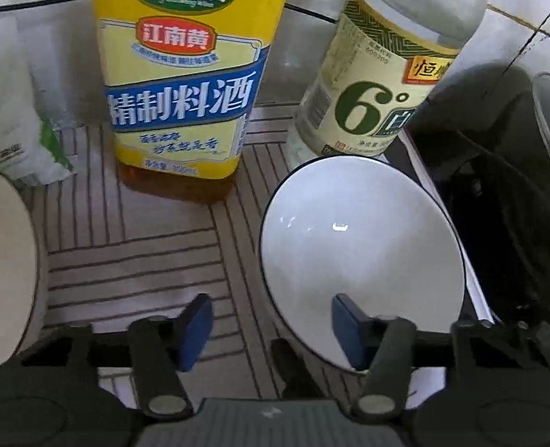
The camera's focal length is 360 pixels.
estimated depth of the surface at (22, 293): 12.6 cm
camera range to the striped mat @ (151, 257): 19.9 cm
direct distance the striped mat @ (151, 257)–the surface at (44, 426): 15.5 cm
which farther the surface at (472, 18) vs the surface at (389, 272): the surface at (389, 272)
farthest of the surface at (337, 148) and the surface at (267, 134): the surface at (267, 134)
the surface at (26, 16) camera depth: 12.7 cm
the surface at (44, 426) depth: 4.8 cm
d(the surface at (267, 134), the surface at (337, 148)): 7.1 cm
